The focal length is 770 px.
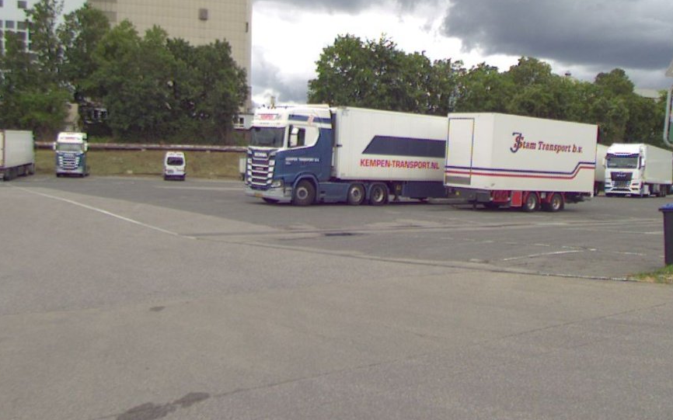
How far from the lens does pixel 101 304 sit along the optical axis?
7.73 m

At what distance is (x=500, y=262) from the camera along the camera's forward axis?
12156mm

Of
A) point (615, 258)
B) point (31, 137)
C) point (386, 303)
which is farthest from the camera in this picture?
point (31, 137)

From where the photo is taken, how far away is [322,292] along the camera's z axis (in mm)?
8819

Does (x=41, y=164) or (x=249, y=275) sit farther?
(x=41, y=164)

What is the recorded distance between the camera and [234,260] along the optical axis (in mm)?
11588

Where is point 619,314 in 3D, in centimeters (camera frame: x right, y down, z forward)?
(304, 108, 838)

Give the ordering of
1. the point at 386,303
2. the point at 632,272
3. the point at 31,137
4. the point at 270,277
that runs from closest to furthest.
the point at 386,303, the point at 270,277, the point at 632,272, the point at 31,137

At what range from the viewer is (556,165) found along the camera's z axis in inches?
1354

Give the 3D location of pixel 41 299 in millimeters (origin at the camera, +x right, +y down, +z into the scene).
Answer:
(-3010, 878, 7839)

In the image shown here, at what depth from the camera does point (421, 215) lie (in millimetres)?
26611

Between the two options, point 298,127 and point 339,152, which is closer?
point 298,127

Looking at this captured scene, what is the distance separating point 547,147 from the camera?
3387 cm

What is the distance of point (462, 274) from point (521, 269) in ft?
4.48

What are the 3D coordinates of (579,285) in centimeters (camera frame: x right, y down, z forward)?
(315, 94, 1010)

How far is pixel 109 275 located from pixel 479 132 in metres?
24.7

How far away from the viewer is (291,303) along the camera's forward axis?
26.5ft

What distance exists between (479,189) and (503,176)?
111 cm

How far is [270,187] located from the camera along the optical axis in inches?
1172

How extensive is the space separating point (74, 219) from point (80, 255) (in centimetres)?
787

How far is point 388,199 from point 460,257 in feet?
70.3

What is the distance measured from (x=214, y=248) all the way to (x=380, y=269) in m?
4.27

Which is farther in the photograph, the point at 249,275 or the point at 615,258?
the point at 615,258
